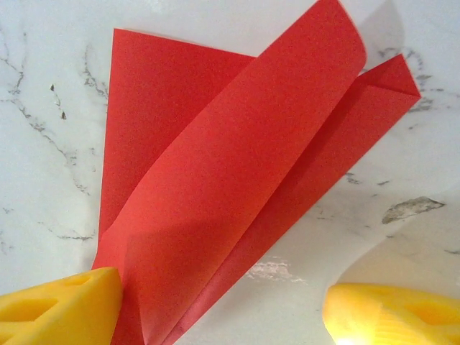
The red paper @ (x=237, y=180) lies roughly 4.1 cm from the fingertips.
